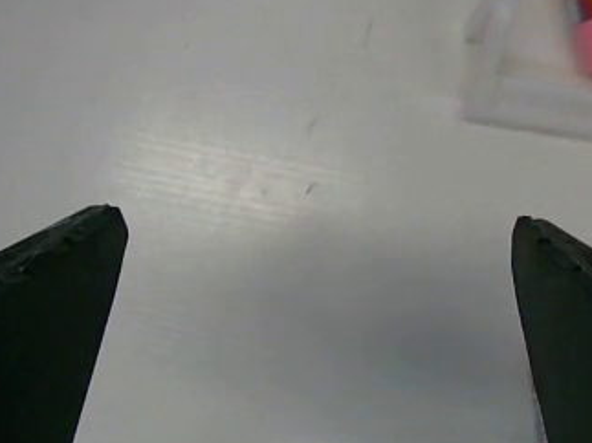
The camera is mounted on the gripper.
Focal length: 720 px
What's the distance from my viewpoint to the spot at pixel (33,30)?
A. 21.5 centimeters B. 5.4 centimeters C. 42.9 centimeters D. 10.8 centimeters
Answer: C.
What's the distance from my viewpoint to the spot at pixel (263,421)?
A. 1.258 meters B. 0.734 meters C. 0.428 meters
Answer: C.
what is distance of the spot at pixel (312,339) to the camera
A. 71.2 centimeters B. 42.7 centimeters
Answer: B.
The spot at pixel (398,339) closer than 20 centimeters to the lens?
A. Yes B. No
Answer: B.
